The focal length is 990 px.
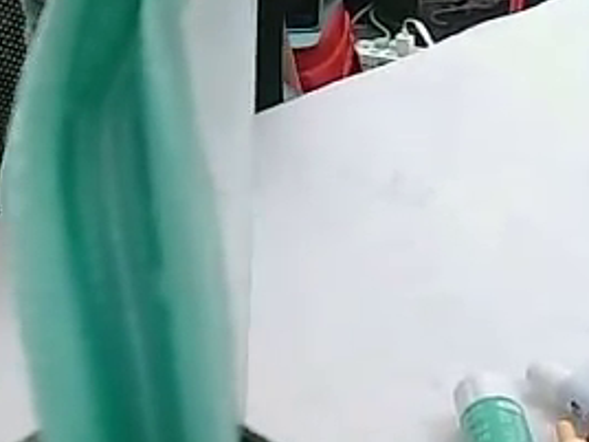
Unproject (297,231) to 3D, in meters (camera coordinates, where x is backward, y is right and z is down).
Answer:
(-0.431, 0.001, 0.005)

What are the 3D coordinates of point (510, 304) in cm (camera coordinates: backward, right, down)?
(-37.0, 7.8, 3.0)

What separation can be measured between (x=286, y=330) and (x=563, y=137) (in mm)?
166

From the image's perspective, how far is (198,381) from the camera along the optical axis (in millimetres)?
111

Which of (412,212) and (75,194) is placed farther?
(412,212)

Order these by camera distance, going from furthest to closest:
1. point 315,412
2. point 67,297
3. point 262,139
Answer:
point 262,139 → point 315,412 → point 67,297

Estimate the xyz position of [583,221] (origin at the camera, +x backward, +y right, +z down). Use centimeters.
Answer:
(-40.4, 11.3, 0.0)

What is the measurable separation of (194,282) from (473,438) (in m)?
0.210

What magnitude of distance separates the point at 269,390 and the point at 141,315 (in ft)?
0.807

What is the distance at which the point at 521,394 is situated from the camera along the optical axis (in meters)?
0.332

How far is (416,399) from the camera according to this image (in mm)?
338

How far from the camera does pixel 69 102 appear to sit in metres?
0.110

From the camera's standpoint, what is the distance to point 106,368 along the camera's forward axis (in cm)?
10.9

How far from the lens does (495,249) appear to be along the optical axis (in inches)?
15.69

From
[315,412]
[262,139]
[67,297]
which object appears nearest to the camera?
[67,297]

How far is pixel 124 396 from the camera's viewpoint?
0.356ft

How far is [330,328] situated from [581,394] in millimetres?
93

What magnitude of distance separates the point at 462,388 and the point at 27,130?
0.239 meters

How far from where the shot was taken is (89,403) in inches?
4.23

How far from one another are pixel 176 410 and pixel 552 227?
1.035 ft

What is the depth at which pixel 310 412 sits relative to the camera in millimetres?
340

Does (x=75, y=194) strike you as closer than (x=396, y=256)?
Yes
